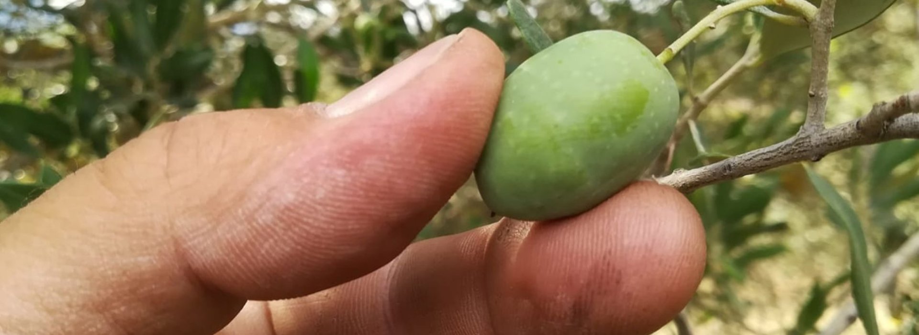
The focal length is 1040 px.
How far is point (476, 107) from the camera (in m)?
0.12
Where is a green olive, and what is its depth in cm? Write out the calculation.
Position in the image: (576, 126)
Edge pixels: (488, 205), (654, 56)
Size in pixels = √((654 - 488)² + (205 - 56)²) = 223 px
True size ≈ 2.4 cm
Depth = focal length · true size / size in pixels = 1040 · 2.4 / 223 = 11.2 cm
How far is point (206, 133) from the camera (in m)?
0.12
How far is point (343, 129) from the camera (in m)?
0.12
